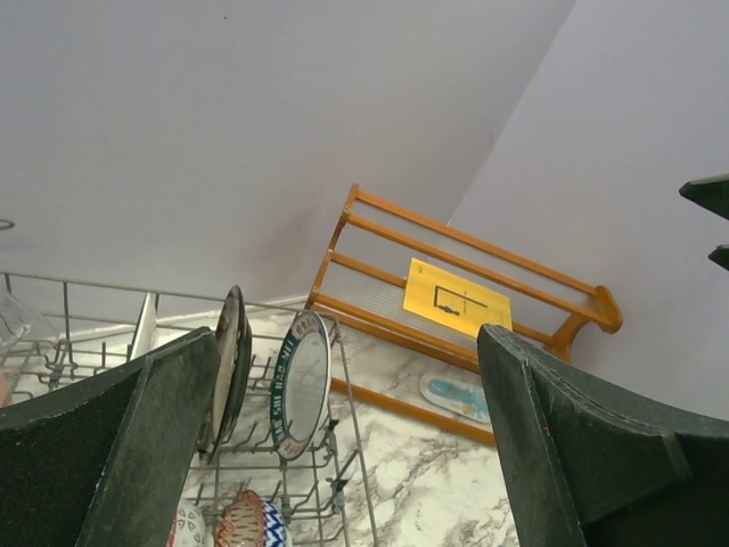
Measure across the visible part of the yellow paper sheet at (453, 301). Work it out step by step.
Actual size ≈ 21.1 cm
Opposite edges: (407, 282), (510, 325)
Apparent size = √((510 − 407)² + (325 − 282)²) = 112 px
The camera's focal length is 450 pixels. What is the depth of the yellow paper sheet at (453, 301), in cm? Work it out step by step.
Depth = focal length × actual size ÷ apparent size = 450 × 21.1 ÷ 112 = 84.8 cm
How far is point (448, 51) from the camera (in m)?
0.74
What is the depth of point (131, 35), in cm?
48.0
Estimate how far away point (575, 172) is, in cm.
86.1
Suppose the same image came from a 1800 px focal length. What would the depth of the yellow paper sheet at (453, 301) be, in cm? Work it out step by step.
Depth = focal length × actual size ÷ apparent size = 1800 × 21.1 ÷ 112 = 339.1 cm
